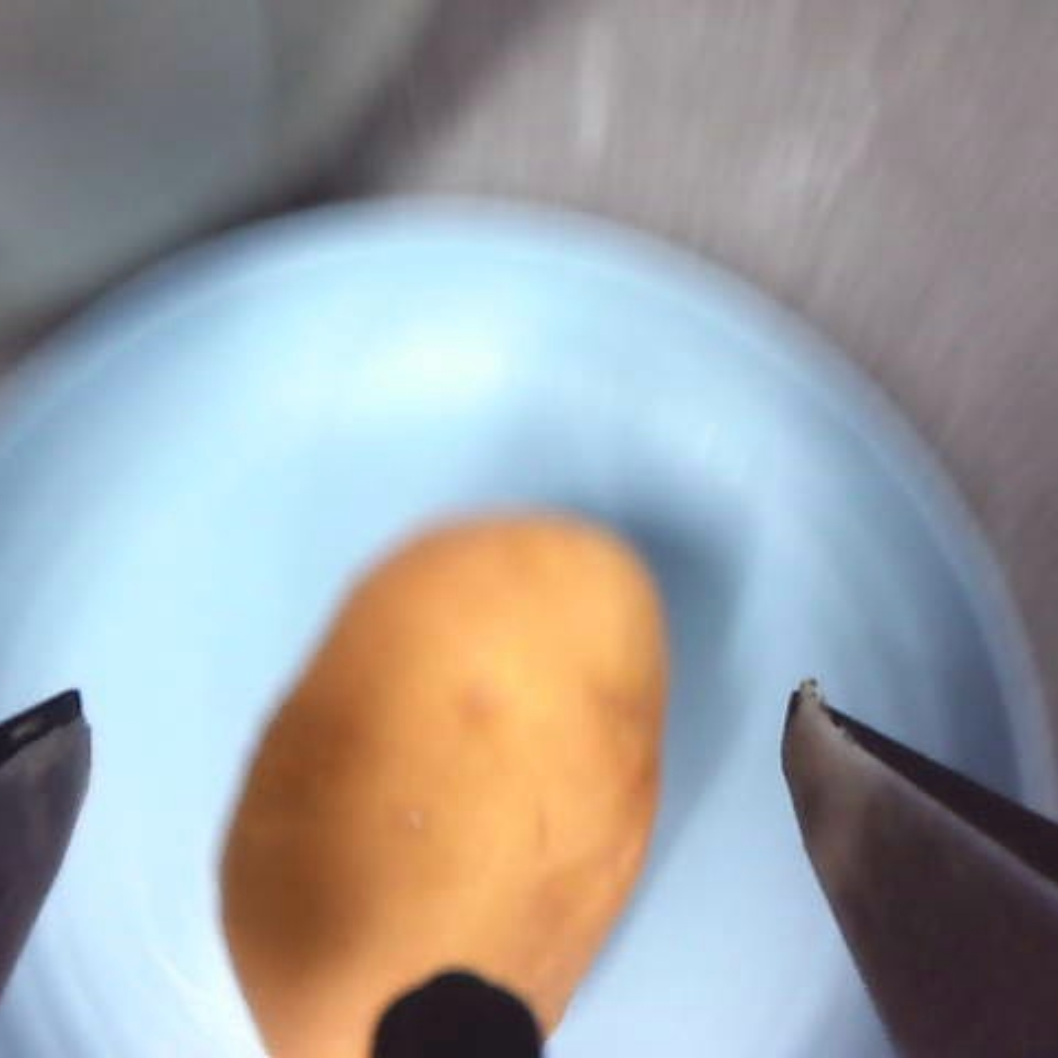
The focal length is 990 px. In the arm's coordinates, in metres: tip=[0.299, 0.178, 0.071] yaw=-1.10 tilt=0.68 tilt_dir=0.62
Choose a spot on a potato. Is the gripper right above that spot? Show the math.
Potato: pixel (457, 772)
Where the gripper would land: (440, 717)
Offset right in the picture ≈ 0.003 m
Offset up in the picture ≈ -0.007 m
Picture right, in the arm's axes = (cos(yaw), sin(yaw)) = (cos(-1.10), sin(-1.10)) = (0.454, -0.891)
Picture up, in the arm's axes = (-sin(yaw), cos(yaw)) = (0.891, 0.454)
Move = offset right × picture right + offset up × picture up = 0.003 × (0.454, -0.891) + (-0.007) × (0.891, 0.454) = (-0.005, -0.006) m
Target = tip + move = (0.299, 0.178) + (-0.005, -0.006) = (0.294, 0.172) m
Distance to move = √((-0.005)² + (-0.006)²) = 0.008 m
Lined up (within 0.02 m)? 0.008 < 0.02, so yes
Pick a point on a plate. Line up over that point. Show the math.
Plate: pixel (380, 397)
Where the gripper would land: (440, 717)
Offset right in the picture ≈ -0.018 m
Offset up in the picture ≈ 0.069 m
Picture right, in the arm's axes = (cos(yaw), sin(yaw)) = (cos(-1.10), sin(-1.10)) = (0.454, -0.891)
Picture up, in the arm's axes = (-sin(yaw), cos(yaw)) = (0.891, 0.454)
Move = offset right × picture right + offset up × picture up = -0.018 × (0.454, -0.891) + 0.069 × (0.891, 0.454) = (0.053, 0.047) m
Target = tip + move = (0.299, 0.178) + (0.053, 0.047) = (0.352, 0.225) m
Distance to move = √(0.053² + 0.047²) = 0.071 m
Lined up already (within 0.02 m)? 0.071 ≥ 0.02, so no
